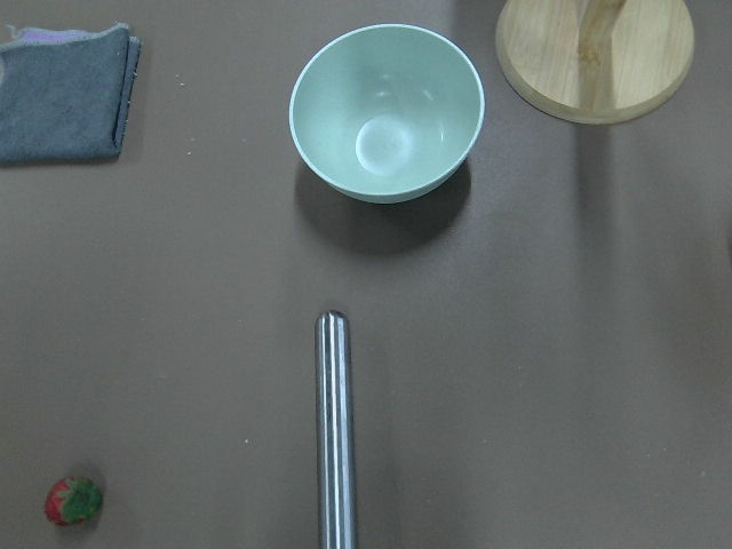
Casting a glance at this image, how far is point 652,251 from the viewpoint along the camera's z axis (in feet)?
1.22

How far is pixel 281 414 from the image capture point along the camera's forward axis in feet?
1.21

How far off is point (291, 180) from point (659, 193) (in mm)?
274

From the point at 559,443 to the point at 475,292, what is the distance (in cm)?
11.3

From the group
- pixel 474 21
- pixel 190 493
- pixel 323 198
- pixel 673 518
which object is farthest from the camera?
pixel 474 21

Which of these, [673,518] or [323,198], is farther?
[323,198]

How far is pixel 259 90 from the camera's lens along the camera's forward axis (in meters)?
0.44

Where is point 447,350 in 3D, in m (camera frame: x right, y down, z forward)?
(0.056, 0.054, 0.368)

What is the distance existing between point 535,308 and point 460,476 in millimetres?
125

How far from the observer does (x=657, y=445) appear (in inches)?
13.28

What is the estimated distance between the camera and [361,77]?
1.321ft

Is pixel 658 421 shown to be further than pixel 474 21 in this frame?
No

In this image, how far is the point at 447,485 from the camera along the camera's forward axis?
1.131 ft

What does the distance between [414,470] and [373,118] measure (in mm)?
261

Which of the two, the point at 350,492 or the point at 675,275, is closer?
the point at 350,492

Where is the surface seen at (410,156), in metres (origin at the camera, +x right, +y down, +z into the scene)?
(0.033, -0.089, 0.404)

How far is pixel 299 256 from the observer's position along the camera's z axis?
400 mm

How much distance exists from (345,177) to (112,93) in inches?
8.72

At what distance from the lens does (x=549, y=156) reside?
399mm

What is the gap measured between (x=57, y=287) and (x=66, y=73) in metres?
0.19

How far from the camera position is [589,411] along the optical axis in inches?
13.67

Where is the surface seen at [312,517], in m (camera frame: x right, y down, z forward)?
(-0.036, 0.161, 0.348)

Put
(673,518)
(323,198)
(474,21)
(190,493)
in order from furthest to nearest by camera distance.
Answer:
(474,21) > (323,198) > (190,493) > (673,518)
